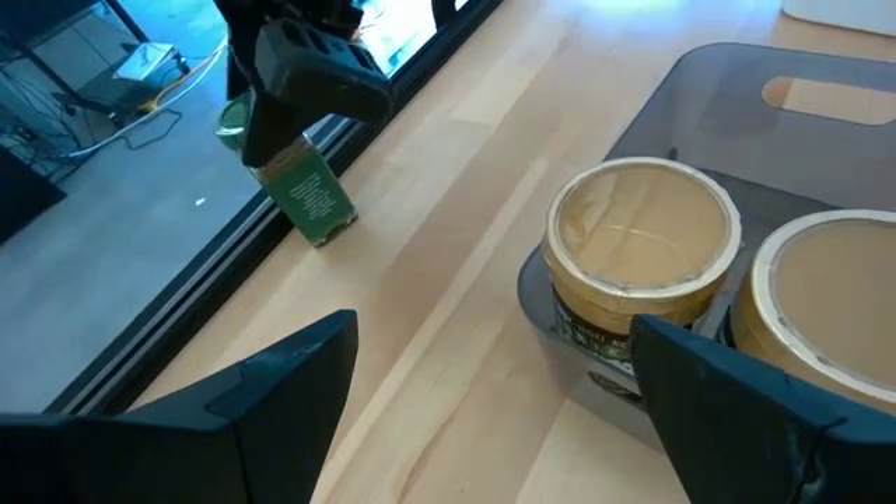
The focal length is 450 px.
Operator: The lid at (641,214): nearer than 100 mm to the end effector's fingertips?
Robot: Yes.
